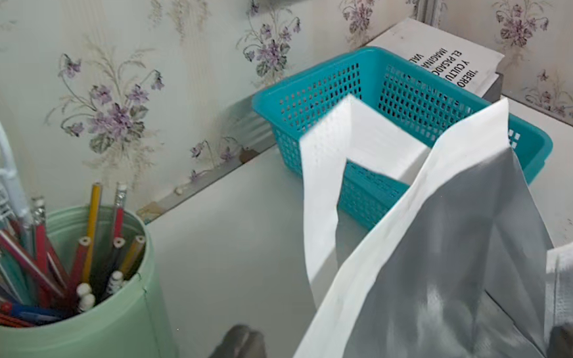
sensor-to-point (558, 162) distance: 0.66 m
point (188, 301) depth from viewpoint: 0.54 m
lens-to-point (74, 248) distance: 0.43 m
point (330, 55) distance from viewpoint: 0.80 m
camera range gap point (20, 307) over point (461, 148): 0.09 m
camera range to point (556, 3): 0.73 m
